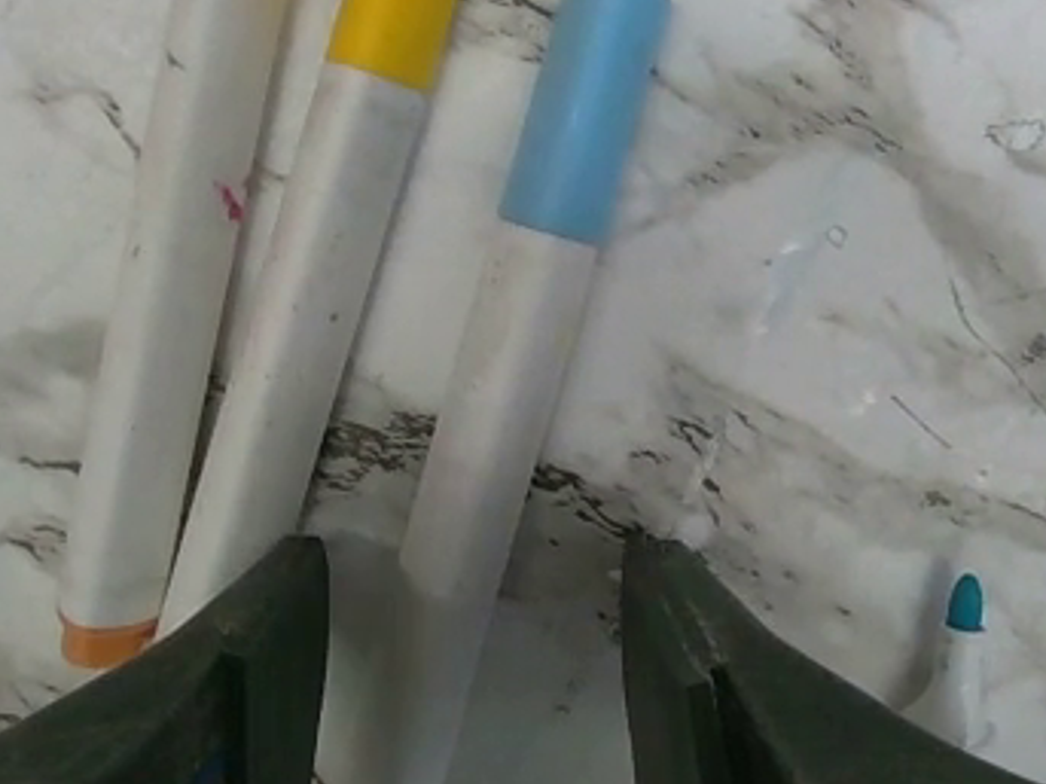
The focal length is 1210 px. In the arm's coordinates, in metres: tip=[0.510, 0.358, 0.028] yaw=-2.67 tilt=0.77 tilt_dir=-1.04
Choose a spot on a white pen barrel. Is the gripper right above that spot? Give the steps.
White pen barrel: at (529, 312)
Spot straight below the gripper: (475, 558)
Error right in the image ≈ 0.007 m
Error up in the image ≈ 0.030 m
Image right, in the arm's axes = (cos(yaw), sin(yaw)) = (cos(-2.67), sin(-2.67)) = (-0.891, -0.454)
Image up, in the arm's axes = (-sin(yaw), cos(yaw)) = (0.454, -0.891)
Move = error right × image right + error up × image up = 0.007 × (-0.891, -0.454) + 0.030 × (0.454, -0.891) = (0.007, -0.030) m
New position = tip + move = (0.510, 0.358) + (0.007, -0.030) = (0.517, 0.328) m
Length of the move = √(0.007² + (-0.030)²) = 0.031 m
Lined up (within 0.02 m)? 0.031 ≥ 0.02, so no
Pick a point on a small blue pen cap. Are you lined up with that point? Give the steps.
Small blue pen cap: at (608, 25)
Spot straight below the gripper: (475, 558)
Error right in the image ≈ 0.016 m
Error up in the image ≈ 0.062 m
Image right, in the arm's axes = (cos(yaw), sin(yaw)) = (cos(-2.67), sin(-2.67)) = (-0.891, -0.454)
Image up, in the arm's axes = (-sin(yaw), cos(yaw)) = (0.454, -0.891)
Move = error right × image right + error up × image up = 0.016 × (-0.891, -0.454) + 0.062 × (0.454, -0.891) = (0.014, -0.063) m
New position = tip + move = (0.510, 0.358) + (0.014, -0.063) = (0.524, 0.295) m
Length of the move = √(0.014² + (-0.063)²) = 0.065 m
Lined up (within 0.02 m)? 0.065 ≥ 0.02, so no
